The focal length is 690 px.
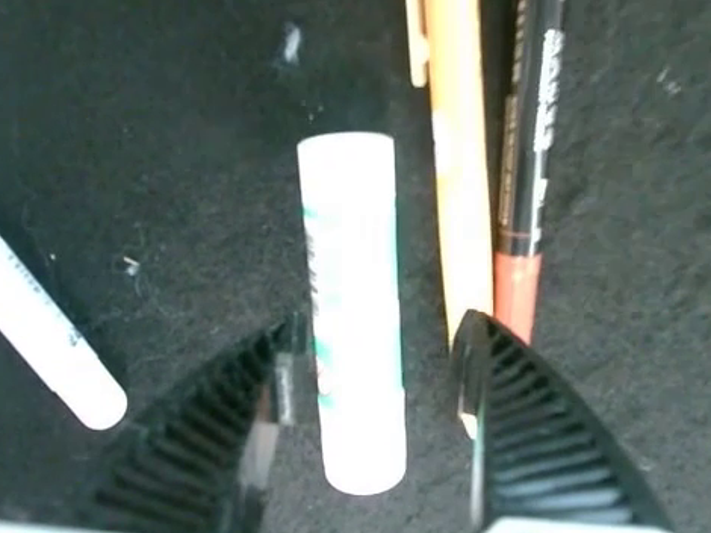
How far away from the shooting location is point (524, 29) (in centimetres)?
15.3

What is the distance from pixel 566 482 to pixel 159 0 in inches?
4.97

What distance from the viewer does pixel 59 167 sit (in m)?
0.159

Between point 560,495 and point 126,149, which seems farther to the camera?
point 126,149

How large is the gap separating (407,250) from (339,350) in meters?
0.036

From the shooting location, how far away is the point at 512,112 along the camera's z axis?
0.525 feet

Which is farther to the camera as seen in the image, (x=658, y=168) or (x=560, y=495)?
(x=658, y=168)

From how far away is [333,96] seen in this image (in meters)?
0.159

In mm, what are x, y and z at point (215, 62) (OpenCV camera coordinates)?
(-32, -47, 154)

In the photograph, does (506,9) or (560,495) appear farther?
(506,9)

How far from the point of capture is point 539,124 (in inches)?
6.22

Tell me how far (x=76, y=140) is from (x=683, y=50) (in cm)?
14.5

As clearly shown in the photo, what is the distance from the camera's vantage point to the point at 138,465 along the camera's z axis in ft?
0.310

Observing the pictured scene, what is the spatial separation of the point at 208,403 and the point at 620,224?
11.7 centimetres

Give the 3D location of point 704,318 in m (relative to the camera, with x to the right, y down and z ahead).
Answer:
(0.093, 0.014, 0.187)

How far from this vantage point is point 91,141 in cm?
15.8

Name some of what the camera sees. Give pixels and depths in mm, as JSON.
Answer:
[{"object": "white tube", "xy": [350, 315], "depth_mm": 146}, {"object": "orange pen", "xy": [451, 103], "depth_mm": 153}, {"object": "red pen", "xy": [539, 103], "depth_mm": 156}]

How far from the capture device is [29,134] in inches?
6.14
